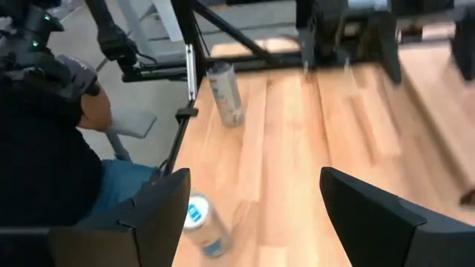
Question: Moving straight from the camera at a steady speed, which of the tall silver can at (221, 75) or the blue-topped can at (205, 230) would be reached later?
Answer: the tall silver can

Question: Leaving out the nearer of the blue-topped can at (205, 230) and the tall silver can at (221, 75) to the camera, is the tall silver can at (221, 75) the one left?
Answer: yes

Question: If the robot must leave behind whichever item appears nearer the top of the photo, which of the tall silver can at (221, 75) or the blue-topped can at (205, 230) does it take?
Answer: the blue-topped can

